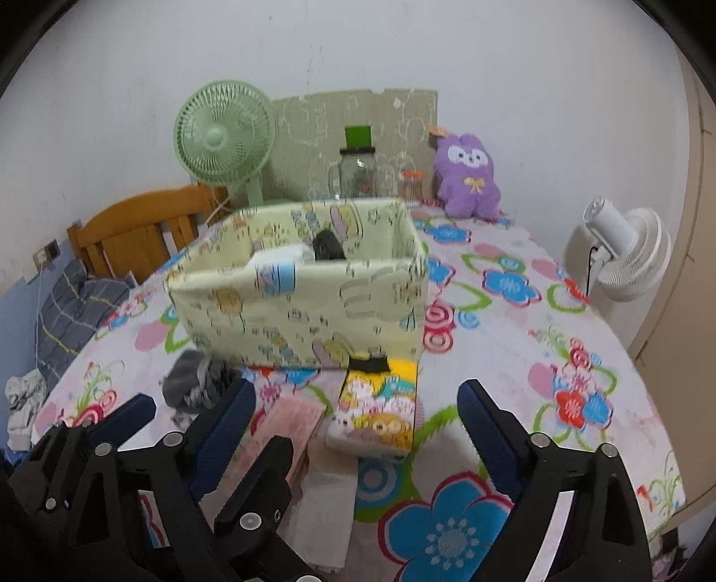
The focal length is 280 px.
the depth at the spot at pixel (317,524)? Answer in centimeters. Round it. I'd estimate 12 centimeters.
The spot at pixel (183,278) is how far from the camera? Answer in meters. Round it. The camera is 0.17 meters from the spot at pixel (183,278).
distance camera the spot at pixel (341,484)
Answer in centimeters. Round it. 14 centimeters, roughly.
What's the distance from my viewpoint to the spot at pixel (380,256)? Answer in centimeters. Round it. Close to 31 centimeters.
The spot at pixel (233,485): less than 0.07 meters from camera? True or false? false
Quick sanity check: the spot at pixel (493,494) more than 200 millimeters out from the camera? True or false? false
